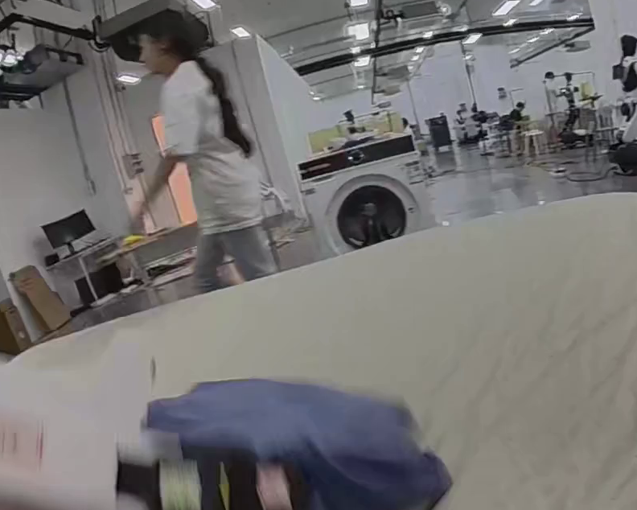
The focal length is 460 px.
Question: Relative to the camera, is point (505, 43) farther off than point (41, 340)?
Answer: Yes.

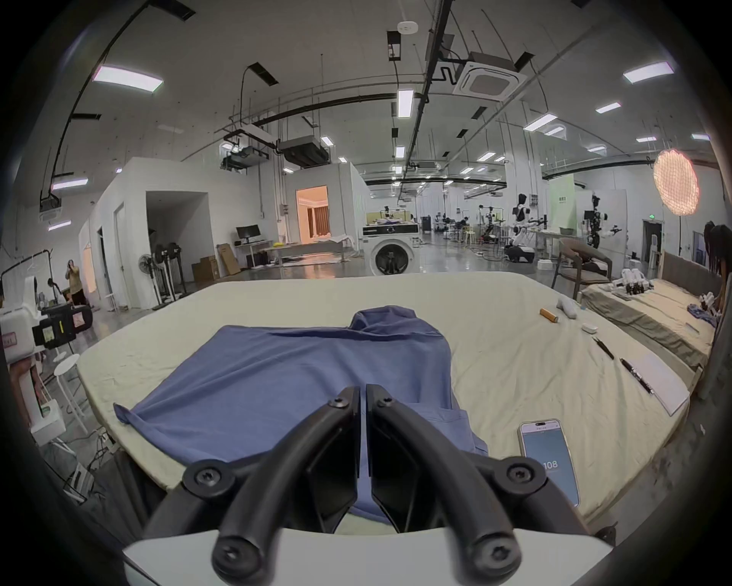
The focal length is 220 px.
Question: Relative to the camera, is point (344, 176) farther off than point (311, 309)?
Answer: Yes.

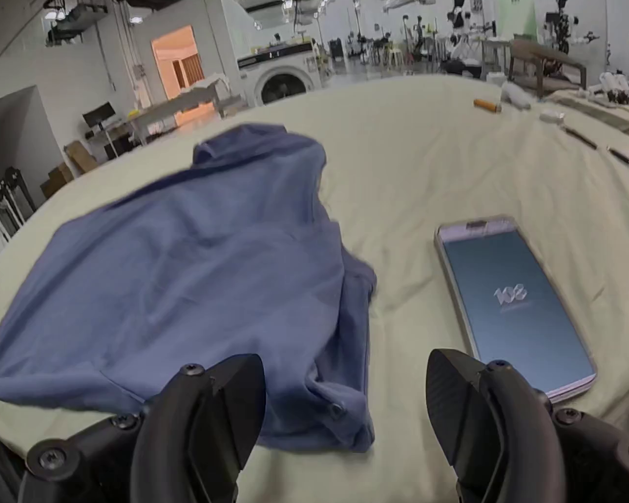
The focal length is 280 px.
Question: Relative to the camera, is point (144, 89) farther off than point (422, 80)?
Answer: Yes.

